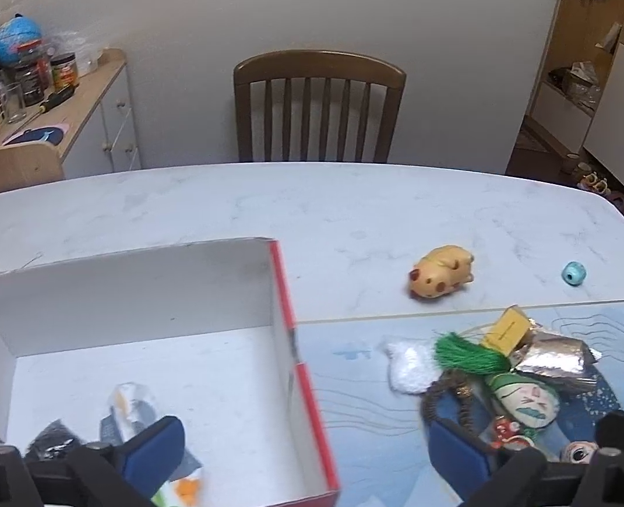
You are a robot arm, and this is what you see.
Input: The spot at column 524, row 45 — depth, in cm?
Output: around 116.2cm
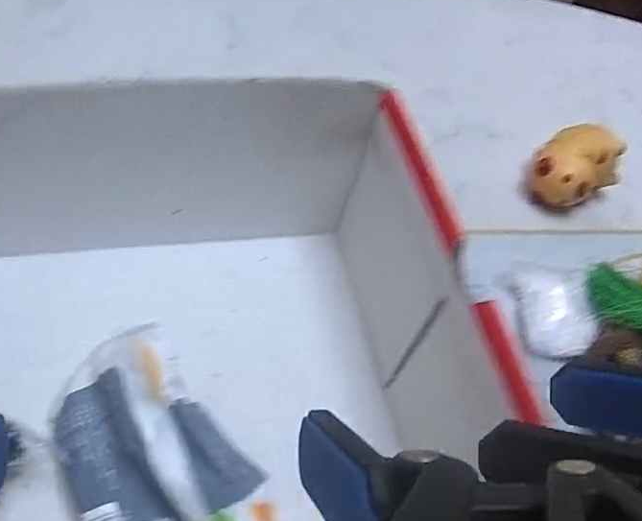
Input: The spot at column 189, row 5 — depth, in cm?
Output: around 51.7cm
